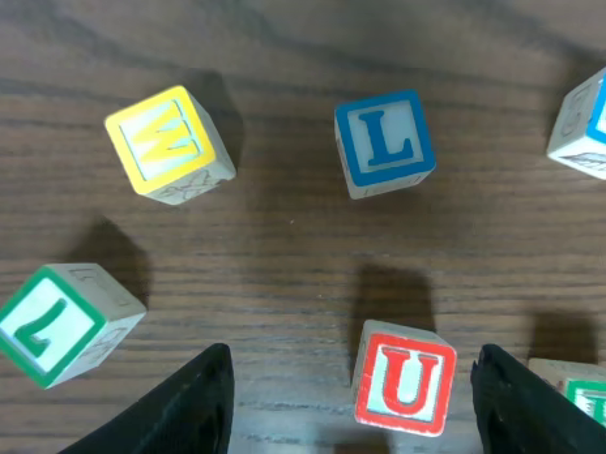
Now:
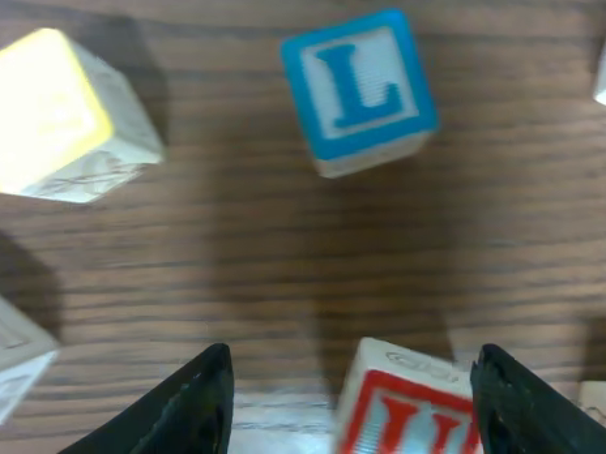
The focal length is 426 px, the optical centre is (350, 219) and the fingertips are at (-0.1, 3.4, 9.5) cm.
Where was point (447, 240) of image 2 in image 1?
[437, 249]
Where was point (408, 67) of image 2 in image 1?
[418, 128]
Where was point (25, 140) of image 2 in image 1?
[157, 159]
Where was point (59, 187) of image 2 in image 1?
[169, 192]
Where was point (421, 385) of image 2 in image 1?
[411, 341]
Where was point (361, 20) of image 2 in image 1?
[390, 94]
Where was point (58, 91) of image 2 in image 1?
[182, 129]
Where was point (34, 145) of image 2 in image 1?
[163, 163]
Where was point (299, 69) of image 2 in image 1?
[347, 125]
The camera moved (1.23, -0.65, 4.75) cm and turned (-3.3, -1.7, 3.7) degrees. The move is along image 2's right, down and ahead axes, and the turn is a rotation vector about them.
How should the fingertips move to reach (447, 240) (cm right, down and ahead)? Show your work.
Match in image 1: (437, 249)
Lens distortion: small
Corrected for the turn = (437, 249) rotated by (3.3, 1.7, -3.7) degrees = (451, 218)
Shift in y = 218 - 240 = -22 px
Pixels from centre = 218 - 219 = -1 px
Depth = (focal length * move down - pixels from centre * move ahead) / shift = (426 * (-0.65) - (-1) * 4.75) / (-22) = (-276.9 - (-4.75)) / (-22) = -272.15 / (-22) = 12.4 cm
Right of the camera = (x - centre x) * depth / focal length = (447 - 350) * 12.4 / 426 = 2.8 cm
Down from the camera = (y - centre y) * depth / focal length = (240 - 219) * 12.4 / 426 = 0.6 cm
From the fingertips = (right, down, depth) - fingertips = (2.8, 0.6, 12.4) - (-0.1, 3.4, 9.5) = (2.9, -2.8, 2.9) cm
Between the fingers? no
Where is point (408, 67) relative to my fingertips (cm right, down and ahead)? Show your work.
Match in image 1: (418, 128)
Lens distortion: small
Corrected for the turn = (418, 128) rotated by (3.3, 1.7, -3.7) degrees = (425, 97)
Shift in y = 97 - 67 = 30 px
Pixels from centre = 97 - 219 = -122 px
Depth = (focal length * move down - pixels from centre * move ahead) / shift = (426 * (-0.65) - (-122) * 4.75) / 30 = (-276.9 - (-579.5)) / 30 = 302.6 / 30 = 10.1 cm
Right of the camera = (x - centre x) * depth / focal length = (408 - 350) * 10.1 / 426 = 1.4 cm
Down from the camera = (y - centre y) * depth / focal length = (67 - 219) * 10.1 / 426 = -3.6 cm
From the fingertips = (right, down, depth) - fingertips = (1.4, -3.6, 10.1) - (-0.1, 3.4, 9.5) = (1.5, -7.0, 0.6) cm
Between the fingers? no
